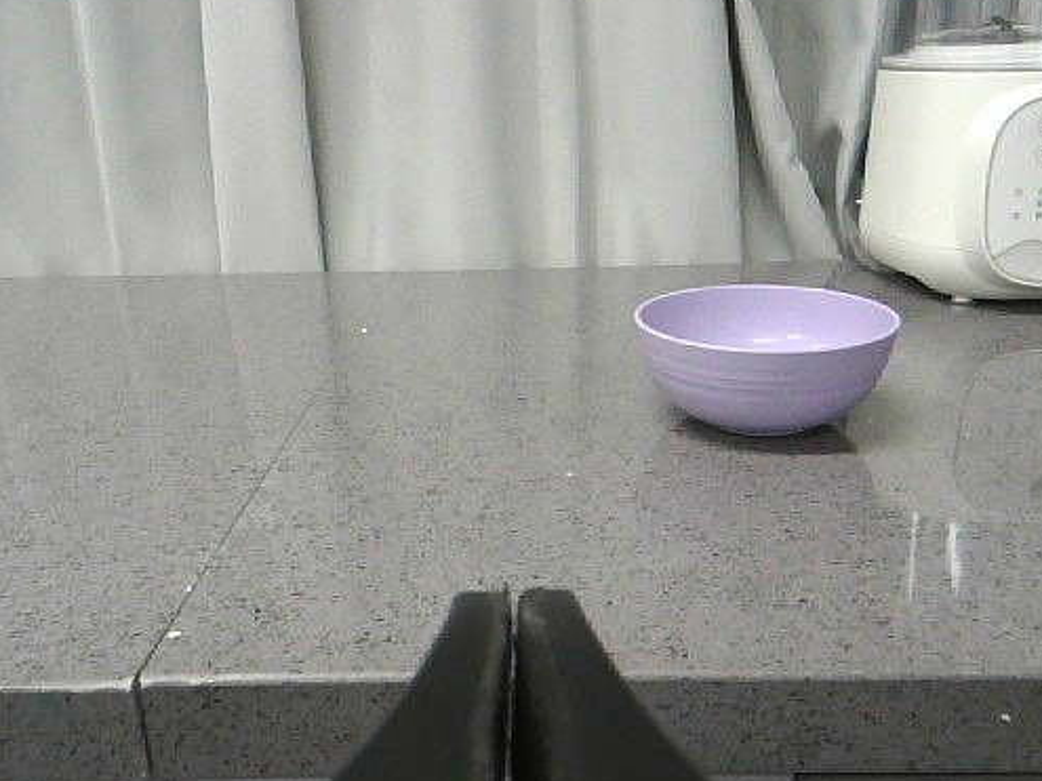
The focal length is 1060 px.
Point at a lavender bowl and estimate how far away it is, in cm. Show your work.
Location: (758, 361)
Edge pixels: (649, 359), (887, 359)
Size in the image = 887 - 649 = 238 px
True size: about 11.4 cm
Depth = focal length * true size / size in the image = 1060 * 11.4 / 238 = 50.8 cm
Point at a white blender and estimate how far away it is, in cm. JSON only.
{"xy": [1030, 161], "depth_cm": 71.3}
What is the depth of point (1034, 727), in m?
0.356
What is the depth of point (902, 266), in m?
0.826
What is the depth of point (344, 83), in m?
0.931
